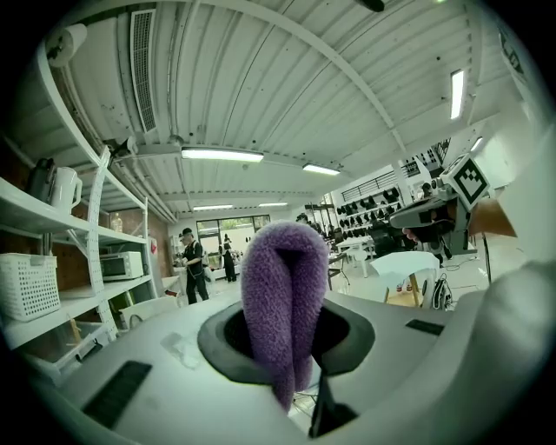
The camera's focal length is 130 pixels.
Question: What's the distance from my viewpoint to pixel (186, 142)? Reply in plain English.
Answer: Roughly 159 centimeters.

Question: What's the distance from my viewpoint to pixel (195, 176)? Reply in plain English.
Answer: Roughly 257 centimeters.

Question: What's the distance from my viewpoint to pixel (375, 219)? Reply in plain English.
Answer: Roughly 322 centimeters.

Question: What's the distance from my viewpoint to pixel (191, 254)? Reply in plain English.
Answer: Roughly 219 centimeters.

